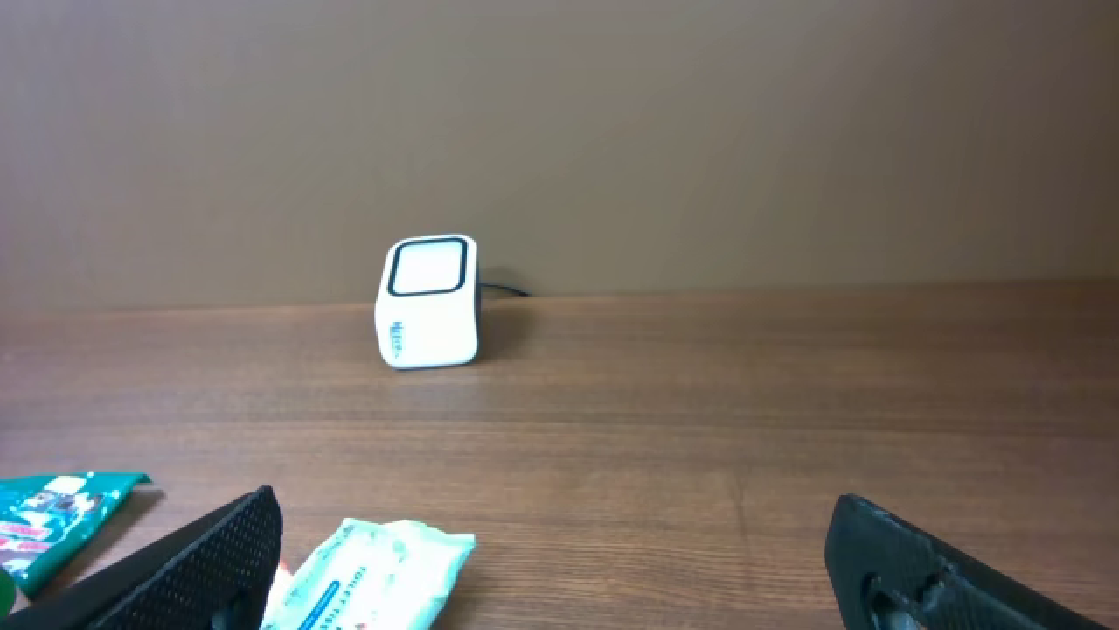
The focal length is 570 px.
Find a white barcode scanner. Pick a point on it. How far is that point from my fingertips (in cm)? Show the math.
Where the fingertips would meet: at (553, 521), depth ≈ 9.5 cm
White barcode scanner: at (429, 298), depth ≈ 50.8 cm
Forward = object depth - fingertip depth = 50.8 - 9.5 = 41.3 cm
Right of the fingertips ≈ -11.2 cm
Down from the fingertips ≈ -4.8 cm
Straight-line distance = √(forward² + right² + down²) = √(41.3² + (-11.2)² + (-4.8)²) = 43.1 cm
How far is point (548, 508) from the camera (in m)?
0.35
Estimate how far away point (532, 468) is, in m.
0.39
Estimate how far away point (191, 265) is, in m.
0.67
